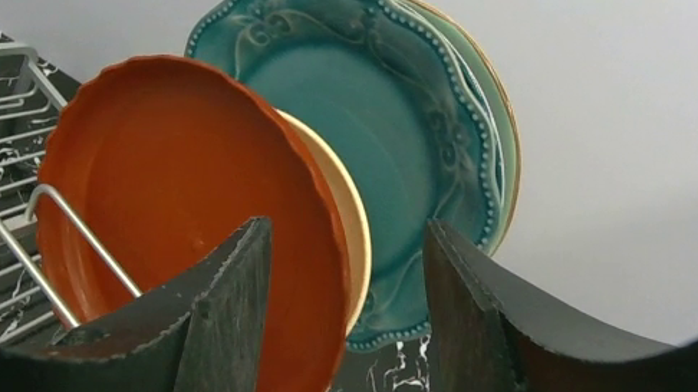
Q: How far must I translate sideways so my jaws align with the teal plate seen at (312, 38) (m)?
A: Approximately 0.018 metres to the left.
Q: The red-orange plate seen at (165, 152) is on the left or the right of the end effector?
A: Easy: left.
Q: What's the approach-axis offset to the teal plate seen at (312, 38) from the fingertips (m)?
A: Around 0.155 metres to go.
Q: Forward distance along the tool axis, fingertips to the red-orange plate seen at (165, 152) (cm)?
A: I'd say 8.8 centimetres.
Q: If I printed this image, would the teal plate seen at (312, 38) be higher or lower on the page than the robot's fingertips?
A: In the image, the teal plate seen at (312, 38) appears higher than the robot's fingertips.
